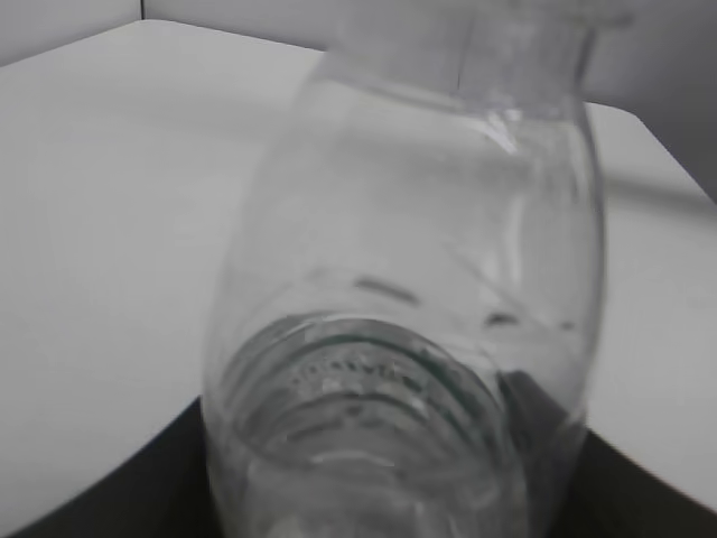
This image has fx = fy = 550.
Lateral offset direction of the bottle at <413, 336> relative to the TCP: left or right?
Right
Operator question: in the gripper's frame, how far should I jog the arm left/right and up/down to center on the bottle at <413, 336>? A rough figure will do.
Right 2 cm and down 4 cm
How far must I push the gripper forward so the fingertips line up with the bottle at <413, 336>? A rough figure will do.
11 cm
